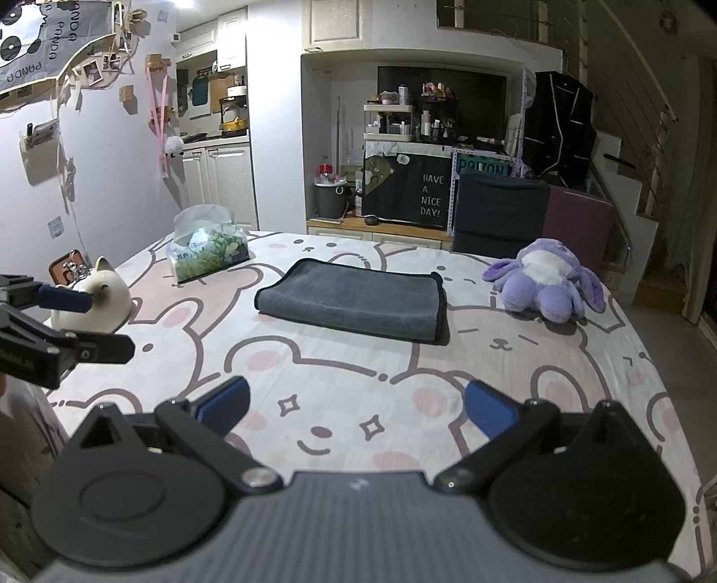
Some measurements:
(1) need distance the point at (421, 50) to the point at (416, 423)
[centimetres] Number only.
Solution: 211.2
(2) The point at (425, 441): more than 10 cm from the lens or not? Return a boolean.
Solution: true
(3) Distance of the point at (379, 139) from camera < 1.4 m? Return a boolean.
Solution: false
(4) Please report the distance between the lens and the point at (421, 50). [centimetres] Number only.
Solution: 158.0
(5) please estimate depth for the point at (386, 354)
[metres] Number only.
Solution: 0.458
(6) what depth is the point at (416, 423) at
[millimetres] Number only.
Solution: 358
